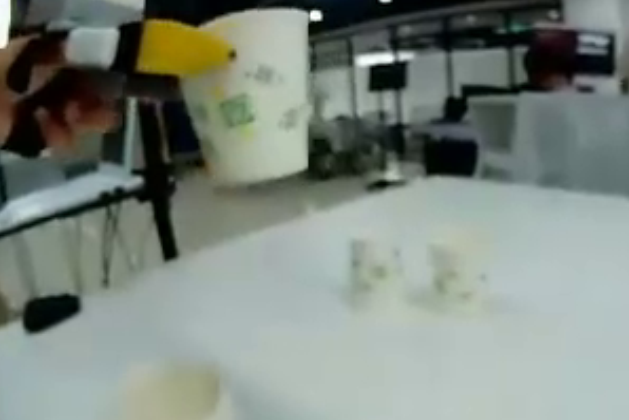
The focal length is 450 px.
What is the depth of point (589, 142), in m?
1.04
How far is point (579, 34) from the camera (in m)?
2.55
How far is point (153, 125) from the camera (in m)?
0.75
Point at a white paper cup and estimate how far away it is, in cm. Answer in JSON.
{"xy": [374, 260], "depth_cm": 47.8}
